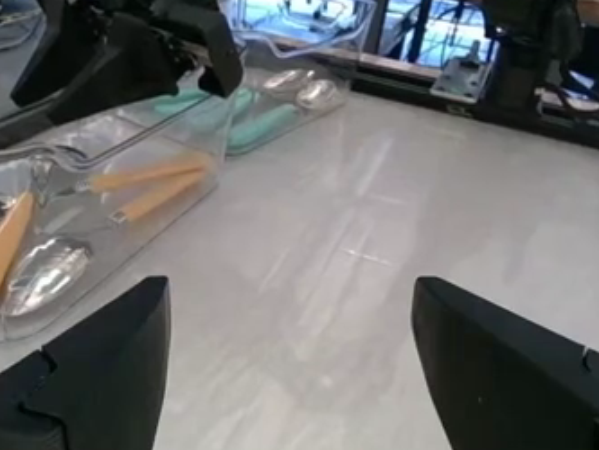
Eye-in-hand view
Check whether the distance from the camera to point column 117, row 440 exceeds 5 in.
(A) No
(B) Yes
A
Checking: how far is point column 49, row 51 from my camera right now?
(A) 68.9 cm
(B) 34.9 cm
B
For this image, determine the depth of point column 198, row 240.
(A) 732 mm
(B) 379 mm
B
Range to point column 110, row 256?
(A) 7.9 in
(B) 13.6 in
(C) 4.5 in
B
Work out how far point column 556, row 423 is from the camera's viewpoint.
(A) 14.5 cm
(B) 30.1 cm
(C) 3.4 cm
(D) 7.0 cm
D
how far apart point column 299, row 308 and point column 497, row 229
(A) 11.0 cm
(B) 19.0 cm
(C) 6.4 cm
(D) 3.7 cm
B
